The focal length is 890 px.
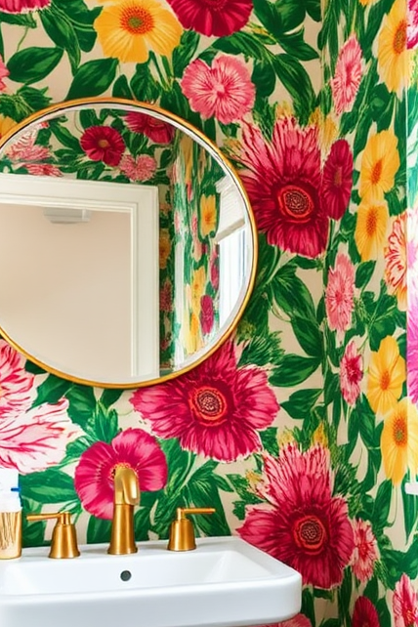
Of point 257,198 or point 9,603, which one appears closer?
point 9,603

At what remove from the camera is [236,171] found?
2.21 metres

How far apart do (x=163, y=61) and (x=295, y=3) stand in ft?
1.22

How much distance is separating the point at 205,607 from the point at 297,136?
127 centimetres

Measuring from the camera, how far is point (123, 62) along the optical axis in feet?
7.25

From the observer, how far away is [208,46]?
7.43ft

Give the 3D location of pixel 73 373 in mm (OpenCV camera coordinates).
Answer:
(-300, 140, 2041)

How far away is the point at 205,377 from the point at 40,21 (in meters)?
0.86

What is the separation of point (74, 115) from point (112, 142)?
97 millimetres

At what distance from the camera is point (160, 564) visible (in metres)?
1.88

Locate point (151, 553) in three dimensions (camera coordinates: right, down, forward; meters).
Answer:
(-0.13, 0.53, 1.92)

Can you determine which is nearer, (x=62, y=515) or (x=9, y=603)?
(x=9, y=603)

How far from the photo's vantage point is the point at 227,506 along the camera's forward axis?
2.11 meters

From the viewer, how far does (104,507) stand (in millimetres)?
2048

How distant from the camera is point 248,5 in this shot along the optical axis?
7.54ft

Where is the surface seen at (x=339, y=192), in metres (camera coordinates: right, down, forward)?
(0.31, -0.28, 2.14)

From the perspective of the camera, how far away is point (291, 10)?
232cm

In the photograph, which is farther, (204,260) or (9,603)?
(204,260)

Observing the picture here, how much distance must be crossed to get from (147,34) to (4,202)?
53 cm

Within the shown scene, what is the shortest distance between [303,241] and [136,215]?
0.42 meters

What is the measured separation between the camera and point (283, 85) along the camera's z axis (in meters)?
2.30
